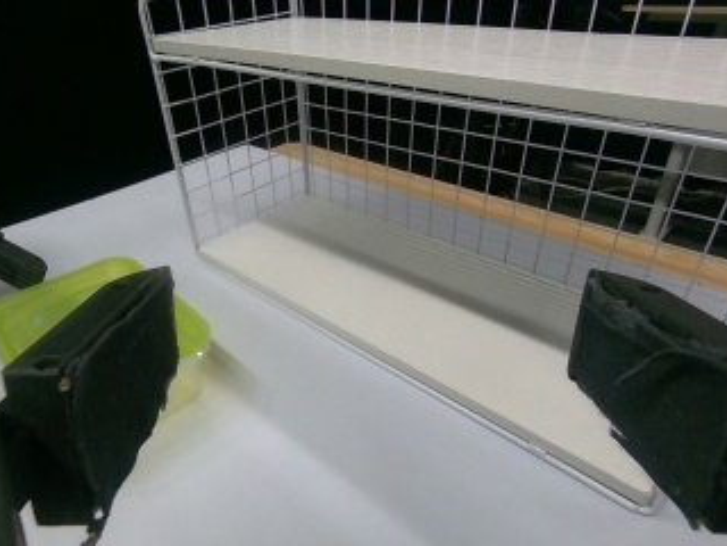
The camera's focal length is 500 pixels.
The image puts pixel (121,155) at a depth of 92.0 cm.
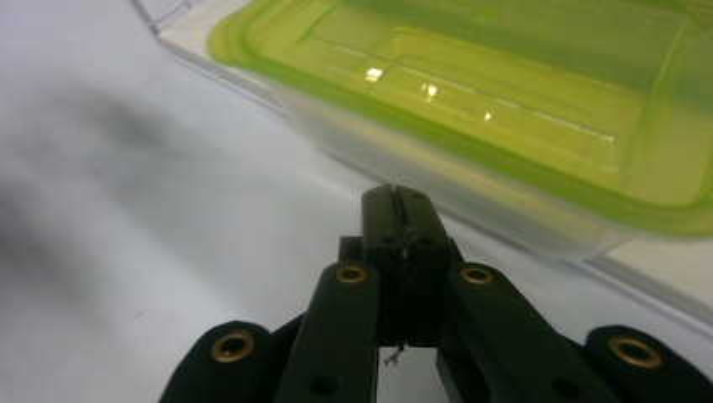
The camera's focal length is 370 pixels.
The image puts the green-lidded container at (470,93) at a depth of 16.2 cm.
